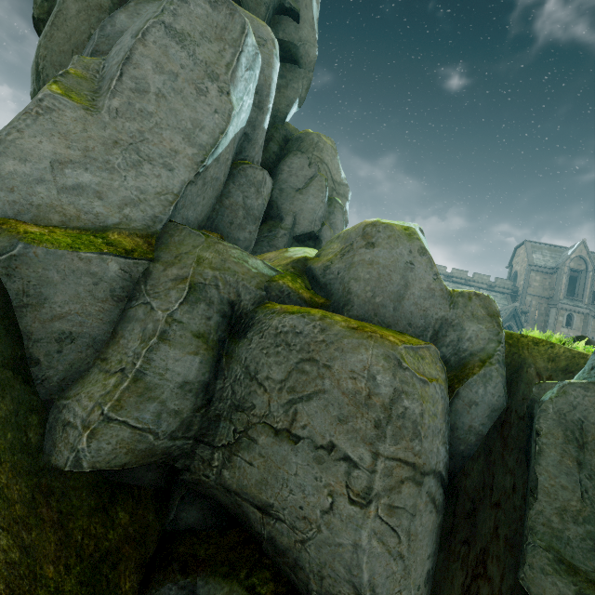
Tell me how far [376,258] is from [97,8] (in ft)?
38.1

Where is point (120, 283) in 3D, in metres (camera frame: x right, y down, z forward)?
(-3.46, -0.28, 5.80)

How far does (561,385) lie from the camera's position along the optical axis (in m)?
4.73

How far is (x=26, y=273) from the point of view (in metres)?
5.02

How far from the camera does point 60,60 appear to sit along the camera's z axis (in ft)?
30.2

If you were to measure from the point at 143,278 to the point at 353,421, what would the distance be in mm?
4745

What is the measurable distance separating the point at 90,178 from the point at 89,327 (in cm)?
333

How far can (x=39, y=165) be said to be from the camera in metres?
5.99

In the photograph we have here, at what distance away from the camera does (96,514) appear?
5.06 meters

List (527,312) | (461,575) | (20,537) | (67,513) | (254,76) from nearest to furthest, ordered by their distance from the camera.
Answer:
(20,537), (67,513), (461,575), (254,76), (527,312)

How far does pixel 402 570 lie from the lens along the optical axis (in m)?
4.44

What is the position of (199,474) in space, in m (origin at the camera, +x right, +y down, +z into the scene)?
(-1.83, 3.30, 5.54)

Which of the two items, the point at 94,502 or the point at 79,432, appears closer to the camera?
the point at 79,432

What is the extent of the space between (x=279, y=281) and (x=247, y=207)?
5.01 m

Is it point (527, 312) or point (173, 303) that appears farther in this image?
point (527, 312)

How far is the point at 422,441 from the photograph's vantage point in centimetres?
470

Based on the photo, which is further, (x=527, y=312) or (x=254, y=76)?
(x=527, y=312)

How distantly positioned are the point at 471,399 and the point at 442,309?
196 centimetres

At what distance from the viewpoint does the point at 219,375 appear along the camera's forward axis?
586cm

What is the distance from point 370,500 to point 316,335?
2.61 meters

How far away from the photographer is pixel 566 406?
14.8 ft

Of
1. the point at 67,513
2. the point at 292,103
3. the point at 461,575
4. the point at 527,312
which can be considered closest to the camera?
the point at 67,513

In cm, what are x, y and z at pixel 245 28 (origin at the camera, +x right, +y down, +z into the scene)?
(-148, -770, 852)
